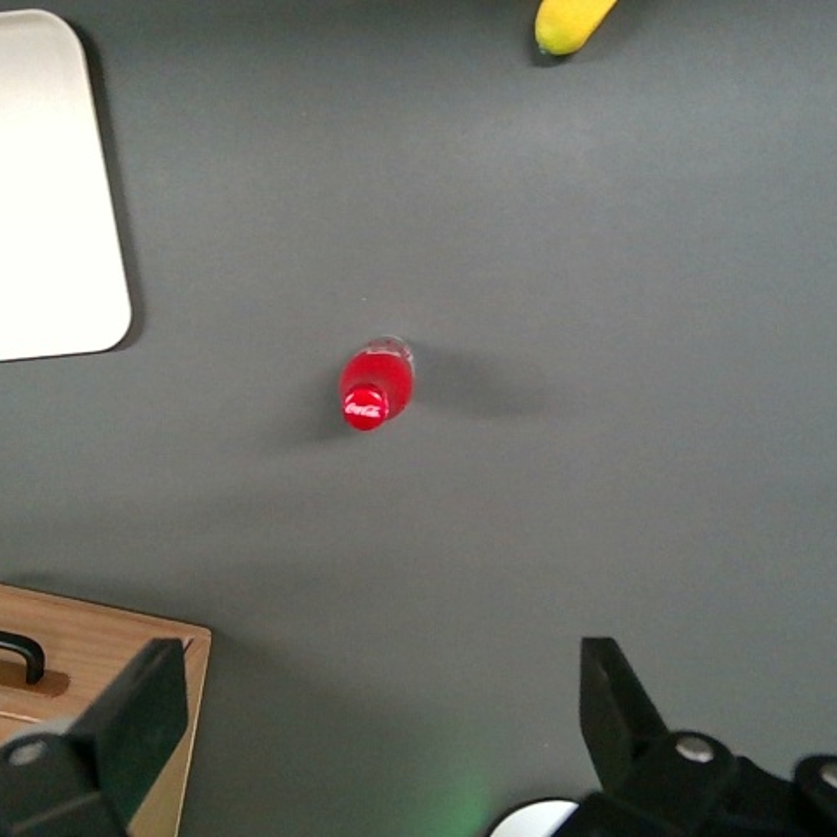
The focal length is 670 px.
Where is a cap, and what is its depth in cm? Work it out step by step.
Position in the image: (365, 405)
Edges: (342, 407), (387, 407)
Size in the image = 387 - 342 = 45 px
Real size ~ 2.8 cm
Distance = focal length * real size / size in the image = 670 * 2.8 / 45 = 41.7 cm
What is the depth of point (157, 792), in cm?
55.9
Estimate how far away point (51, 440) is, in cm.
58.5
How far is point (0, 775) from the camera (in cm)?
9.5
